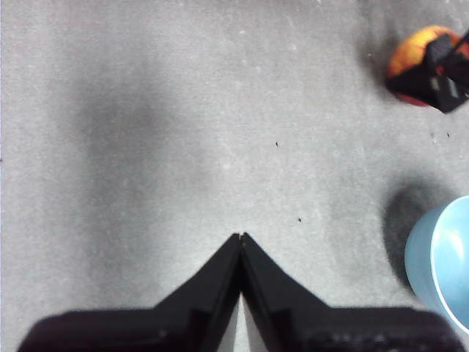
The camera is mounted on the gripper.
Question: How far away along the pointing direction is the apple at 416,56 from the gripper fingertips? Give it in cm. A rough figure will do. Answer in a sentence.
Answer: Counting only the direction the gripper points, the apple at 416,56 is ahead of the jaw tips by 23 cm.

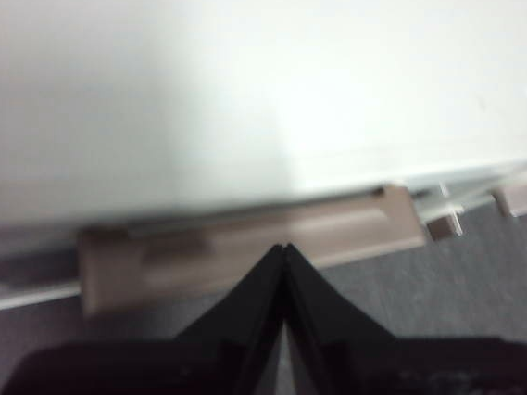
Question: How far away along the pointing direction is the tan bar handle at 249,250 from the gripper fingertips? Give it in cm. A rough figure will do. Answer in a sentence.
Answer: Counting only the direction the gripper points, the tan bar handle at 249,250 is ahead of the jaw tips by 3 cm.

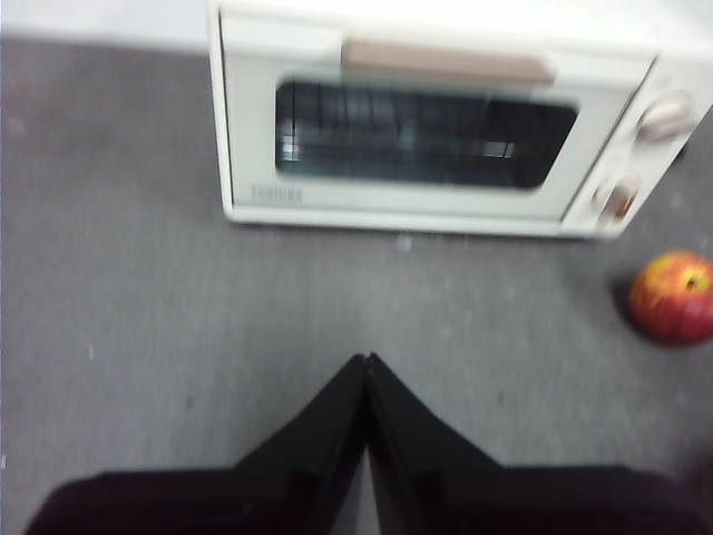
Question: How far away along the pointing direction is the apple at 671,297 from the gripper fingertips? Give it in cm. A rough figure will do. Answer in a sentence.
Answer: Counting only the direction the gripper points, the apple at 671,297 is ahead of the jaw tips by 26 cm.

